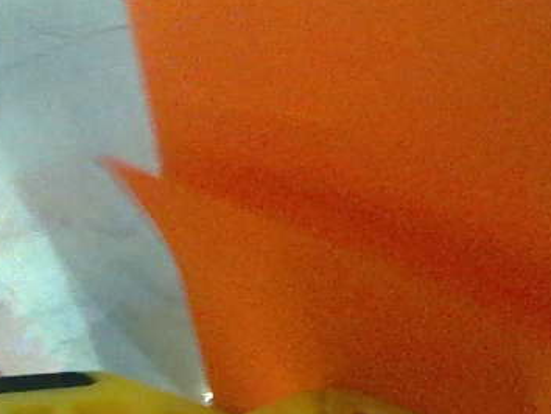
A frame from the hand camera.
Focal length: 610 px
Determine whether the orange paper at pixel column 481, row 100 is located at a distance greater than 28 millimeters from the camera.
yes

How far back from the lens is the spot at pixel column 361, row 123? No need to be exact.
Around 65 millimeters.

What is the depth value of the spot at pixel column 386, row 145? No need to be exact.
Close to 64 millimeters.

